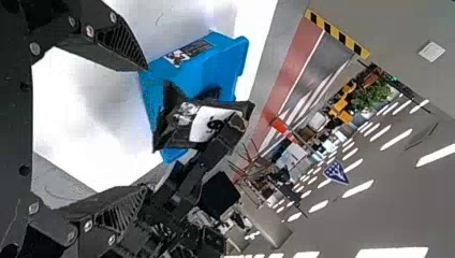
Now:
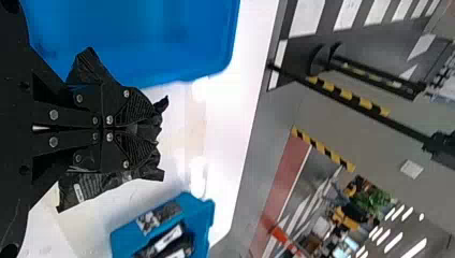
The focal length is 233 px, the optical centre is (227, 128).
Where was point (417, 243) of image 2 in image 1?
[403, 133]
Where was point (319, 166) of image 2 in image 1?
[326, 59]
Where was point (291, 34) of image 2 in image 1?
out of view
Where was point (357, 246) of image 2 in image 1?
[345, 138]
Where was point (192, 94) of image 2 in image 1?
out of view
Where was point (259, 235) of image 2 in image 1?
[260, 127]
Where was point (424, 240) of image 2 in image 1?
[409, 130]
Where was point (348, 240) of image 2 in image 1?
[338, 133]
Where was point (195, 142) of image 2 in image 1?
out of view
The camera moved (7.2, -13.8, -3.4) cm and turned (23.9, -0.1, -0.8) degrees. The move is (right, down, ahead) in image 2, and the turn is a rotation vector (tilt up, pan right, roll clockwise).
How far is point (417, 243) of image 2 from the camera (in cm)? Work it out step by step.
Match in image 1: (403, 133)
Lens distortion: small
Corrected for the turn = (403, 133) rotated by (-23.9, 0.1, 0.8) degrees = (422, 240)
Parallax in x = 422 - 417 = 5 px, too small to triangulate
Estimated depth ≈ 570.2 cm
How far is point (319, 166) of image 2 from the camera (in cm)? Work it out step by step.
Match in image 1: (326, 59)
Lens distortion: small
Corrected for the turn = (326, 59) rotated by (-23.9, 0.1, 0.8) degrees = (324, 160)
Parallax in y = 160 - 166 = -6 px, too small to triangulate
Estimated depth ≈ 474.7 cm
